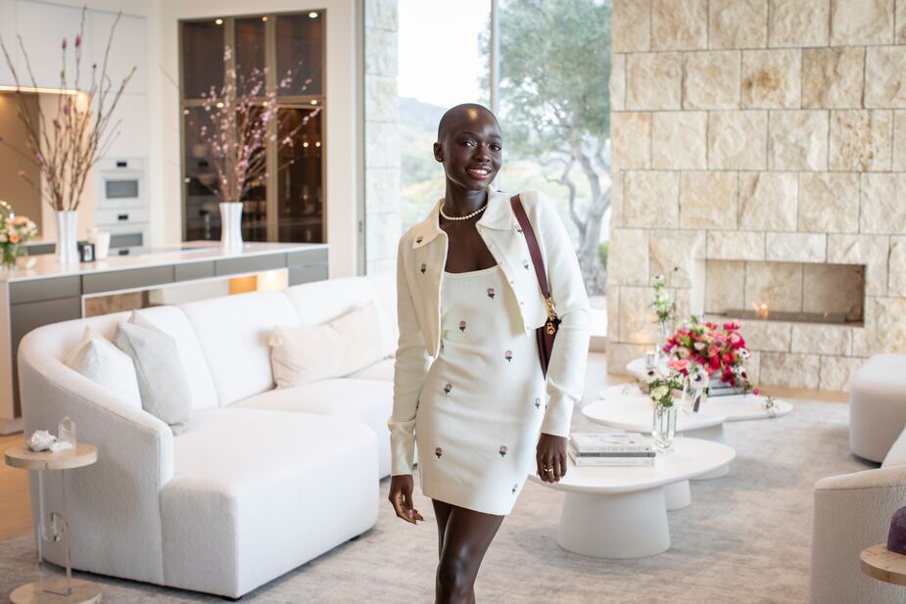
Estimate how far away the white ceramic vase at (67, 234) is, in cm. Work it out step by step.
Opposite edges: (67, 210), (68, 265)
True size: about 32.6 cm
Apparent size = sqrt((68 - 67)^2 + (265 - 210)^2) = 55 px
Focal length: about 1080 px
Depth = focal length * true size / apparent size = 1080 * 32.6 / 55 = 640.1 cm
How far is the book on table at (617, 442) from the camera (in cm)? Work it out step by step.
Opposite edges: (569, 443), (653, 444)
True size: about 31.6 cm
Apparent size = sqrt((653 - 569)^2 + (444 - 443)^2) = 84 px
Depth = focal length * true size / apparent size = 1080 * 31.6 / 84 = 406.3 cm
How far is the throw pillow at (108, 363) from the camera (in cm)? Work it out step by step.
Opposite edges: (67, 355), (141, 404)
True size: about 32.3 cm
Apparent size = sqrt((141 - 67)^2 + (404 - 355)^2) = 89 px
Depth = focal length * true size / apparent size = 1080 * 32.3 / 89 = 392.0 cm
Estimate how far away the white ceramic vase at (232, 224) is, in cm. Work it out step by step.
Opposite edges: (231, 202), (231, 253)
True size: about 36.6 cm
Apparent size = 253 - 202 = 51 px
Depth = focal length * true size / apparent size = 1080 * 36.6 / 51 = 775.1 cm
